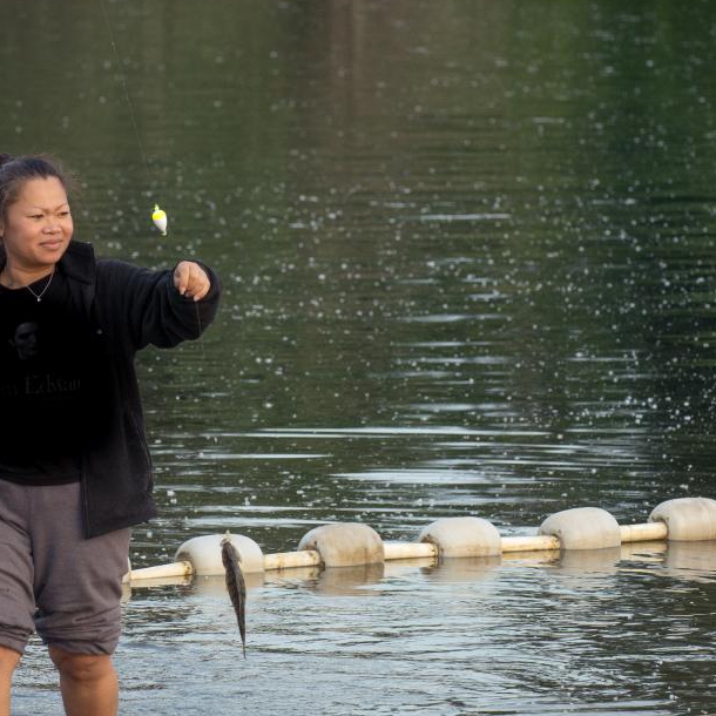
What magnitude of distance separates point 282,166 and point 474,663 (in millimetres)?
25752

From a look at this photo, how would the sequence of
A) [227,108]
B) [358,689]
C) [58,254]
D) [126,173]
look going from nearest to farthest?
[58,254], [358,689], [126,173], [227,108]

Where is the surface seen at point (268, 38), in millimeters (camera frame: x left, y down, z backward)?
(1259, -4485, -64277)

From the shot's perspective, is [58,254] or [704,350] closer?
[58,254]

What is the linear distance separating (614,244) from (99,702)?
2004 cm

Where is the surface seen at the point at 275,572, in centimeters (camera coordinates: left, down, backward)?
(29, 75, -1615)

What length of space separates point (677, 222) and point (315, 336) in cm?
924

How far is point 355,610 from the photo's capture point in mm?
15217

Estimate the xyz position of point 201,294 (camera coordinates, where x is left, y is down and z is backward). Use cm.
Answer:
(37, -15, -1079)

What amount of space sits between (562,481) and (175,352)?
5.39 meters

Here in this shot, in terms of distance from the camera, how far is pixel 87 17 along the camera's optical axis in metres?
69.4

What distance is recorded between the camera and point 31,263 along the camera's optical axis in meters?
11.1

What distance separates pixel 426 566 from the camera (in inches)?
645

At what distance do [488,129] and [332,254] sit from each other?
15118 millimetres

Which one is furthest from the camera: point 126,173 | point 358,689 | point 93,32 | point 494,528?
point 93,32

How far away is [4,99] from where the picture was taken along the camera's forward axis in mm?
48777

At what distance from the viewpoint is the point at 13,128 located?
144 ft

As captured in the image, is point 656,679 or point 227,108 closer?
point 656,679

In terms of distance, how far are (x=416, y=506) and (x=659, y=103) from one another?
3234 centimetres

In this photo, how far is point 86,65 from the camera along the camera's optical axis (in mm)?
56648

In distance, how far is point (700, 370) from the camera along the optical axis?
2318 cm

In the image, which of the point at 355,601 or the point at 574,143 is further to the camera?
the point at 574,143

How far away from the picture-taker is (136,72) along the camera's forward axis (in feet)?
180
